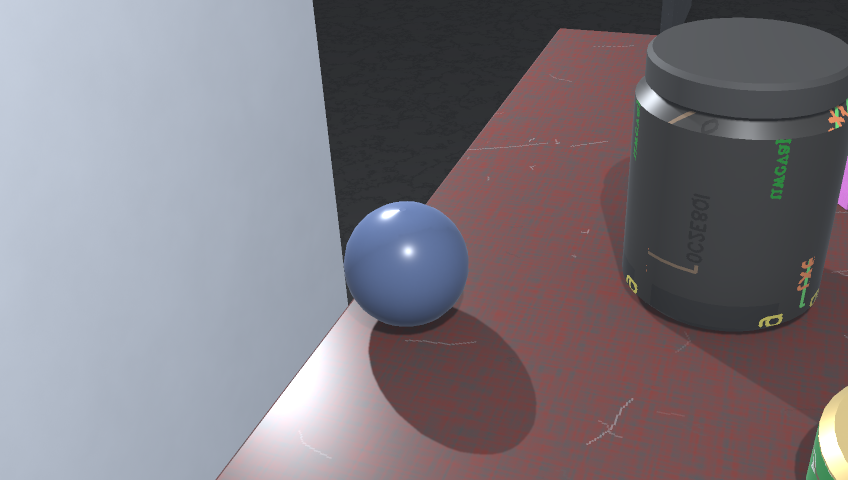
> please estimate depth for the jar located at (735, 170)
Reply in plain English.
It's 34.5 centimetres away.
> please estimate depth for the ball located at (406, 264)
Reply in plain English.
It's 37.1 centimetres away.
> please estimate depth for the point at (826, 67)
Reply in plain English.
It's 34.1 centimetres away.
